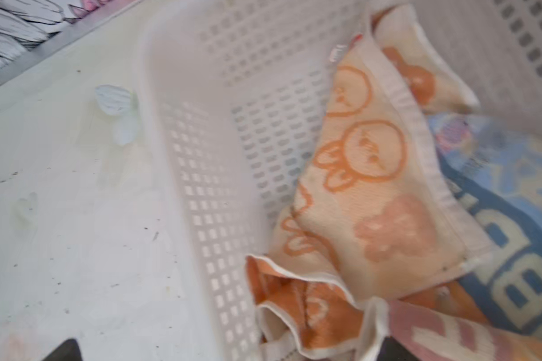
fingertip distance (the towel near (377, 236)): 0.16m
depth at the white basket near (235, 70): 0.28m
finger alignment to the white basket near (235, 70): 0.01m right; 0.05m up
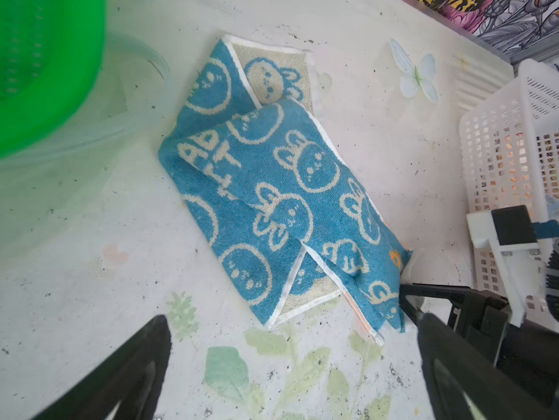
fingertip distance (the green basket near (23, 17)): 0.26m
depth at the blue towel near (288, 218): 0.23m
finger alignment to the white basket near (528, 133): 0.29m right; 0.00m up
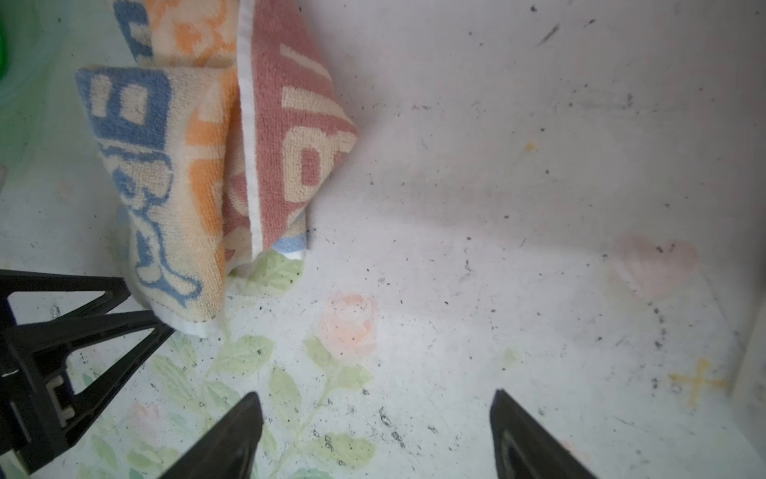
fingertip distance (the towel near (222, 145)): 0.12m
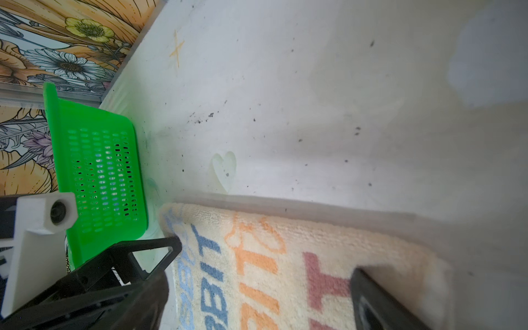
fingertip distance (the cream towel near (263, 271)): 0.04m
